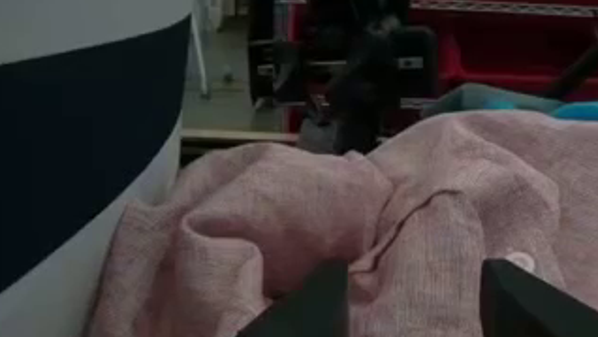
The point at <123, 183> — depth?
About 26.5 centimeters from the camera.
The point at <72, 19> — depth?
About 19.1 centimeters from the camera.
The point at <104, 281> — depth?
About 25.8 centimeters from the camera.
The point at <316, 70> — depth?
About 58.1 centimeters from the camera.
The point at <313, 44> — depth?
About 58.1 centimeters from the camera.
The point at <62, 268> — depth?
About 22.1 centimeters from the camera.
